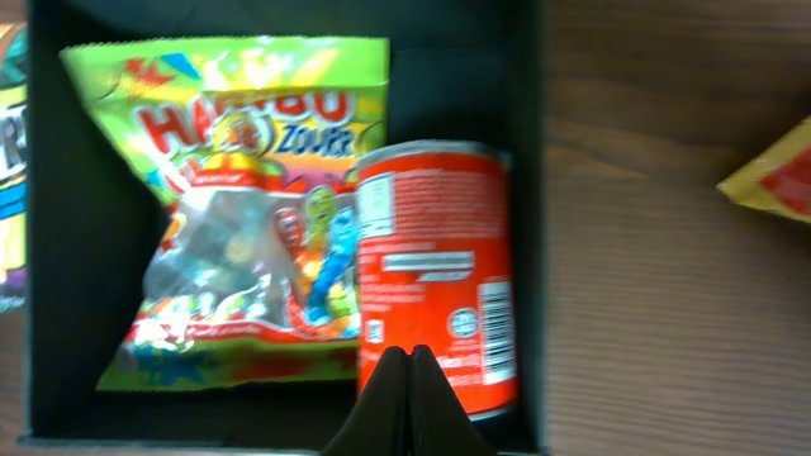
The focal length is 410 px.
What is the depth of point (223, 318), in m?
0.194
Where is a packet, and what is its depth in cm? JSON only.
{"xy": [237, 119], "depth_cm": 18.8}
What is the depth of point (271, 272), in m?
0.190
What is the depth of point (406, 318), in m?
0.159
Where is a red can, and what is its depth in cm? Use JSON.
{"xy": [432, 190], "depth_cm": 16.0}
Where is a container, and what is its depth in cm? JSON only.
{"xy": [465, 58], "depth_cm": 22.0}
